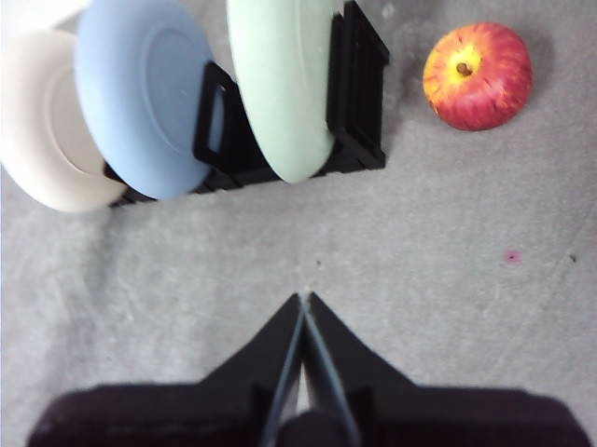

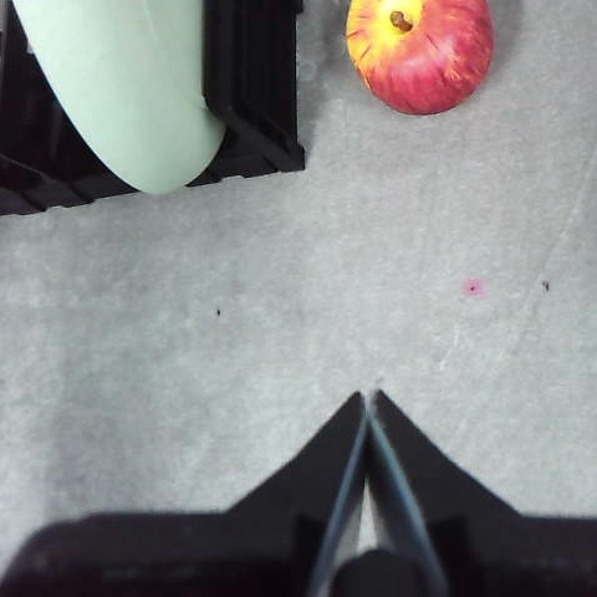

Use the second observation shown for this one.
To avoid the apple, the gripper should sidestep left.
